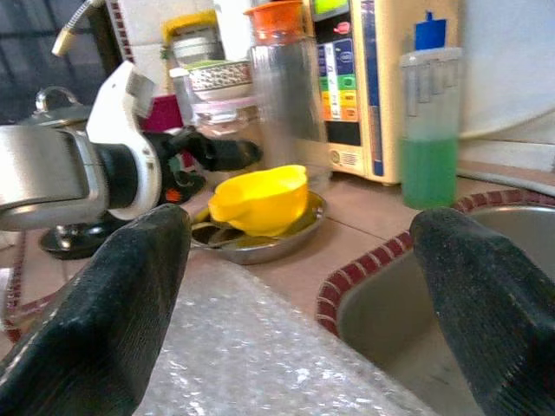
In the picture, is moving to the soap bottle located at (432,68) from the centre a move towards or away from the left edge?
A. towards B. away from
B.
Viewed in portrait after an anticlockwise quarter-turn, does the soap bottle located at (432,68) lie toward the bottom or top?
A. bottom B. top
B.
